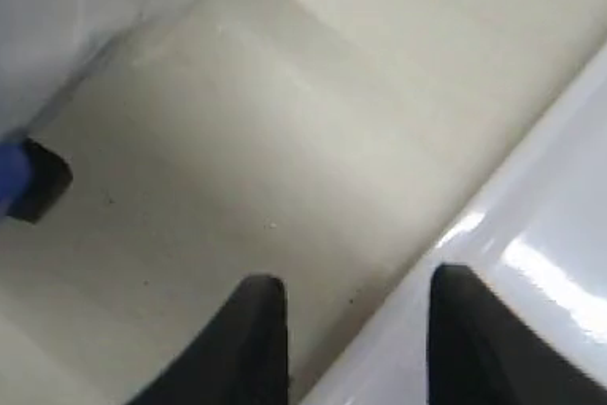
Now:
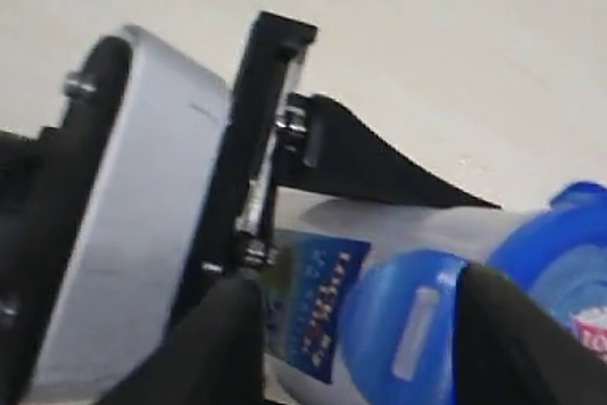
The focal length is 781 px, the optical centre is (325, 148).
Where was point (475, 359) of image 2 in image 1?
on the gripper
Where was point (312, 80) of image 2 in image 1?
out of view
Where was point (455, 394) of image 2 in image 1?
on the gripper
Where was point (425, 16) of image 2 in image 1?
out of view
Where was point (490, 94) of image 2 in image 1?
out of view
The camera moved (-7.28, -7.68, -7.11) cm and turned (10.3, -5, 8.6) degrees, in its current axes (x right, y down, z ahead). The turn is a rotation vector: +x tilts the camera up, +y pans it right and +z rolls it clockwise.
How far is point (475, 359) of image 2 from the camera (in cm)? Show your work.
In image 1: it moves with the camera, so can't triangulate
Depth by eye: about 10.1 cm
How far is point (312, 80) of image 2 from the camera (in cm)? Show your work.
In image 1: out of view, so can't triangulate
Depth by eye: about 37.1 cm
